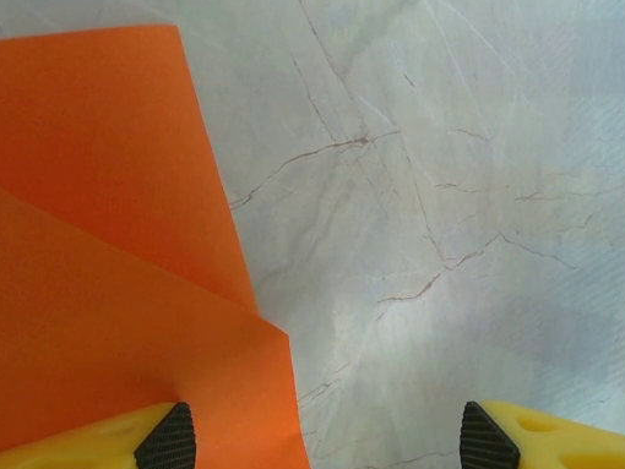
The distance from the camera to the spot at pixel [549, 219] exceeds that to the spot at pixel [286, 420] by 3.7 in.
Subtracting the depth of the spot at pixel [64, 37] from that of the spot at pixel [266, 377] gives 1.3 in.
Taking depth into account, the spot at pixel [549, 219] and the spot at pixel [170, 315] are 6.9 in apart.
When the spot at pixel [346, 345] and the spot at pixel [170, 315] are compared by distance to the camera, the closer is the spot at pixel [170, 315].
